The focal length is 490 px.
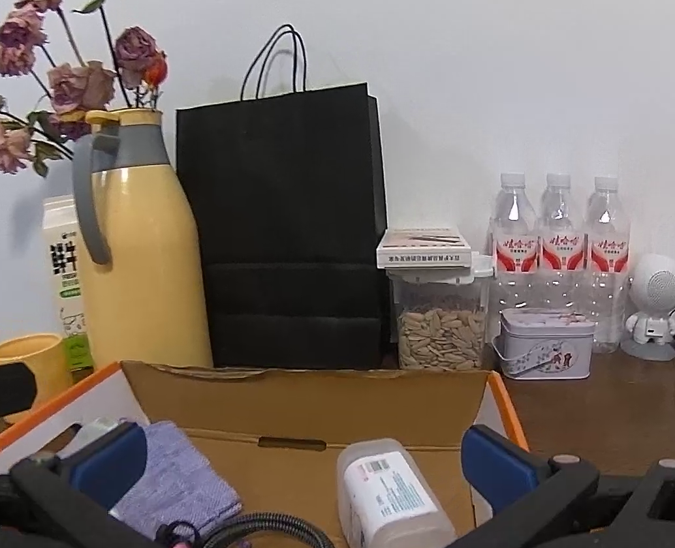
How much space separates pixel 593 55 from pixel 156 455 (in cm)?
67.8

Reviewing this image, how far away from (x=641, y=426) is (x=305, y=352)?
0.383 meters

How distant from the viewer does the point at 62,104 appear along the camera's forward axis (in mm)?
479

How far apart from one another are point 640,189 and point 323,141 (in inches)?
16.96

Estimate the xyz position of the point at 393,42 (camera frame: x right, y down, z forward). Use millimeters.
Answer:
(79, -311, 598)

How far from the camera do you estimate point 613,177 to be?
1.865 feet

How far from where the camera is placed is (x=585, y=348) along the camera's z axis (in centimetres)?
49.0

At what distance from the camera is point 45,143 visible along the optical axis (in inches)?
21.74

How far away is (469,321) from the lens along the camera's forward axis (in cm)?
51.2

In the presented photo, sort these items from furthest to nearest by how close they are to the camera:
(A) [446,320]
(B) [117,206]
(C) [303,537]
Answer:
(A) [446,320]
(B) [117,206]
(C) [303,537]

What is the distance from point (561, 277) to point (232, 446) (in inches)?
16.97

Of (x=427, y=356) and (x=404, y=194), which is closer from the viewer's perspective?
(x=427, y=356)

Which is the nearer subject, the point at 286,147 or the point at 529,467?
the point at 529,467

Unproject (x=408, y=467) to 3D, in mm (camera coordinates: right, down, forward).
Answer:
(39, 102, 242)

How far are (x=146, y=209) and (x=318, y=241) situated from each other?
195 mm

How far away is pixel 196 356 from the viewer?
0.506 meters

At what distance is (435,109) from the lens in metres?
0.606

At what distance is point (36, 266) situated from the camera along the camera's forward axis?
30.89 inches

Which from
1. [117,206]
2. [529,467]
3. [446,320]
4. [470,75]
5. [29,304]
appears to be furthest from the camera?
[29,304]

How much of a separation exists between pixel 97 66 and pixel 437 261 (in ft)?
1.446

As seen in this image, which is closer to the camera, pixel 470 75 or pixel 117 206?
pixel 117 206

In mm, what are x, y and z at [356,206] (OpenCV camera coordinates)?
(21, -74, 531)

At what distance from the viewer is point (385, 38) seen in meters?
0.598
